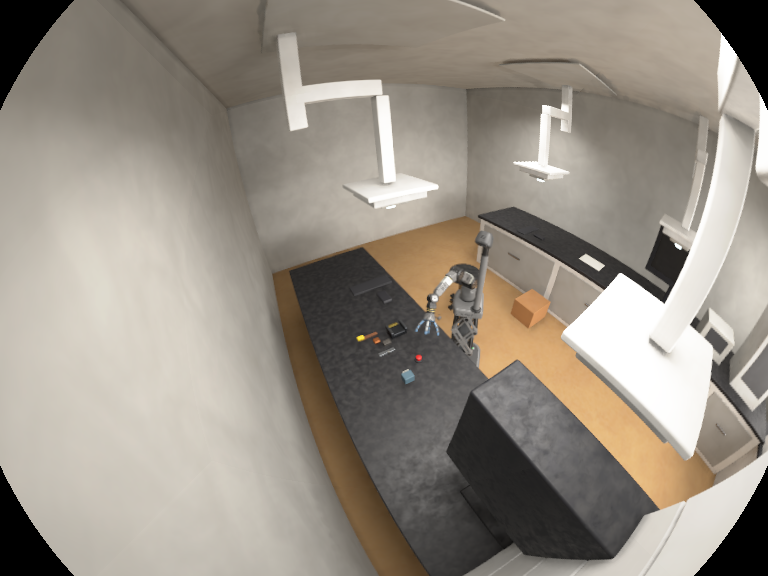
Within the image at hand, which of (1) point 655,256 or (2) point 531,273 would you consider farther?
(2) point 531,273

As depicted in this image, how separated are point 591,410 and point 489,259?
9.379 ft

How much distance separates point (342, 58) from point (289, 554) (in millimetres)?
3517

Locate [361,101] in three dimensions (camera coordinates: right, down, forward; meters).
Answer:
(-0.398, -3.298, 3.664)

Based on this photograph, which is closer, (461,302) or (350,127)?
(461,302)

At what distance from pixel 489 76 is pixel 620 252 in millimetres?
3392

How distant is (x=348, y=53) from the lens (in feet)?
5.527

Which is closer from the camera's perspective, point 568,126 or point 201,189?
point 201,189

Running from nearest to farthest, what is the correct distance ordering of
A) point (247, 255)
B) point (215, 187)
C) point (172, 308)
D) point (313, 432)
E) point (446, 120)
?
point (172, 308)
point (215, 187)
point (313, 432)
point (247, 255)
point (446, 120)

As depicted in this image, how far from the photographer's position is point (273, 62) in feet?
4.892

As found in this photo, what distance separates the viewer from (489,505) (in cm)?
69.5

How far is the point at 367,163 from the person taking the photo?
4387 millimetres

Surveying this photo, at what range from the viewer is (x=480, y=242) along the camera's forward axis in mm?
1508

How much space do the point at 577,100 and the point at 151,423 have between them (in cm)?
515.9

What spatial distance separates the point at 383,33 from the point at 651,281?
178.61 inches

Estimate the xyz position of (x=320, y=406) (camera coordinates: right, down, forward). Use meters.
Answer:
(-0.673, 1.256, 2.448)

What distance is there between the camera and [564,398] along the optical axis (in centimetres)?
212.7

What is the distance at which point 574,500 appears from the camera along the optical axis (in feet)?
1.040

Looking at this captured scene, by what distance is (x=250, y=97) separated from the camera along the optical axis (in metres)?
2.618

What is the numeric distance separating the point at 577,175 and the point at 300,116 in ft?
13.618

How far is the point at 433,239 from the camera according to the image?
5194 mm

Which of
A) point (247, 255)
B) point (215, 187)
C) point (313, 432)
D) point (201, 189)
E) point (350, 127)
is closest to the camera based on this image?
point (201, 189)

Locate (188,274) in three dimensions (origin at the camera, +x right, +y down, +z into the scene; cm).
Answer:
(-80.4, -5.6, 83.4)
